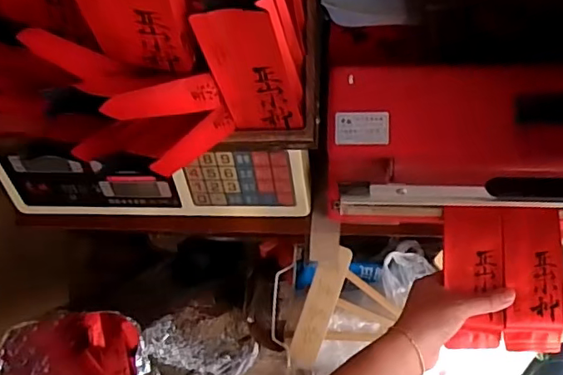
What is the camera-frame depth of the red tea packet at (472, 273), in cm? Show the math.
Edge pixels: (473, 207), (472, 349)
Real span across the view ~ 13.4 cm
Span in pixels = sqrt((473 - 472)**2 + (349 - 207)**2) = 142 px
Focal length ~ 530 px
Depth = focal length * real span / span in pixels = 530 * 13.4 / 142 = 50.0 cm
